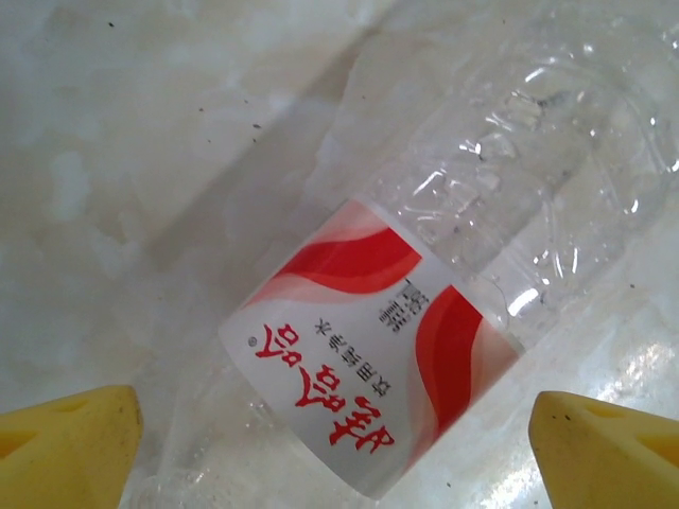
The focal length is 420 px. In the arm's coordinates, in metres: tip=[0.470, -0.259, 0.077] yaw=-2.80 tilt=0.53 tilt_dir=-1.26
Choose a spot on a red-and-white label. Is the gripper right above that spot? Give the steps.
Red-and-white label: pixel (371, 392)
Spot straight below the gripper: (335, 410)
Error right in the image ≈ 0.007 m
Error up in the image ≈ 0.005 m
Image right, in the arm's axes = (cos(yaw), sin(yaw)) = (cos(-2.80), sin(-2.80)) = (-0.942, -0.335)
Image up, in the arm's axes = (-sin(yaw), cos(yaw)) = (0.335, -0.942)
Move = error right × image right + error up × image up = 0.007 × (-0.942, -0.335) + 0.005 × (0.335, -0.942) = (-0.005, -0.007) m
New position = tip + move = (0.470, -0.259) + (-0.005, -0.007) = (0.465, -0.266) m
Distance to move = √((-0.005)² + (-0.007)²) = 0.009 m
Lined up (within 0.02 m)? 0.009 < 0.02, so yes
